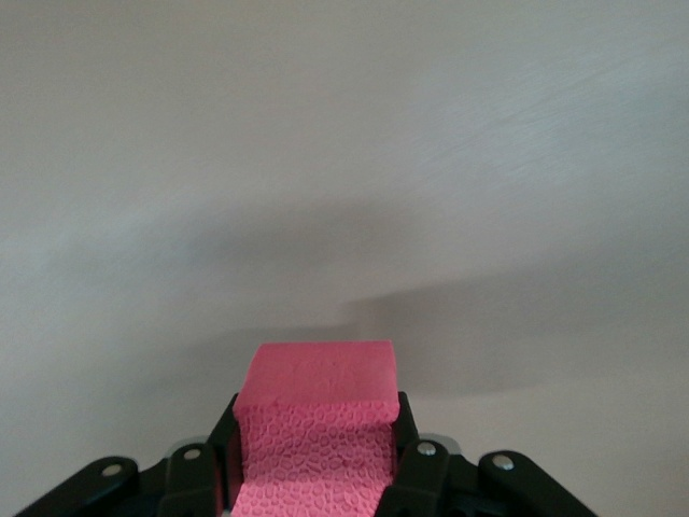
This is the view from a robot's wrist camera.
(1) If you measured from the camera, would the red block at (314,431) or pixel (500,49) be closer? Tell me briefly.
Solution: I'd say the red block at (314,431).
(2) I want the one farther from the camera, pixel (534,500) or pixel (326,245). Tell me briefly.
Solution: Looks like pixel (326,245).
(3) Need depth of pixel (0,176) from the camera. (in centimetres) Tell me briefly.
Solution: That's 24.6 cm.
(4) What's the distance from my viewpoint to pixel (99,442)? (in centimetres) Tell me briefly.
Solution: I'd say 26.9 cm.
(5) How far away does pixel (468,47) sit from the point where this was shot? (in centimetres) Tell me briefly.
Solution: It's roughly 21.3 cm from the lens.
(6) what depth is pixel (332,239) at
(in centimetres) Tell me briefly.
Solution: About 23.6 cm.
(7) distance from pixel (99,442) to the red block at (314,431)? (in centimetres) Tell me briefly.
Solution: Approximately 21.0 cm.
